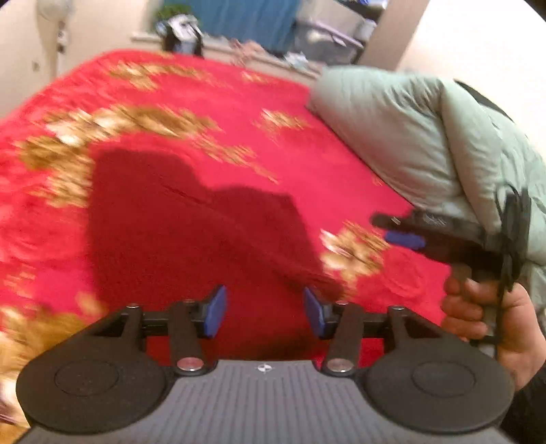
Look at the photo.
Question: distance camera the bag seen at (180, 34)
Answer: Around 1392 mm.

Question: Estimate depth: the spot at (238, 33).
Answer: Around 1968 mm.

Question: How far away from the viewer does the bulky grey-green quilt seen at (409, 136) sit?
Answer: Around 699 mm.

Question: Which object, the spot at (159, 43) or the spot at (93, 60), has more distance to the camera?
Answer: The spot at (159, 43).

Question: The spot at (336, 23) or the spot at (116, 146), which one's closer?
Answer: The spot at (116, 146).

Question: The spot at (376, 296) and the spot at (189, 324): which one is nearer to the camera?
Answer: The spot at (189, 324).

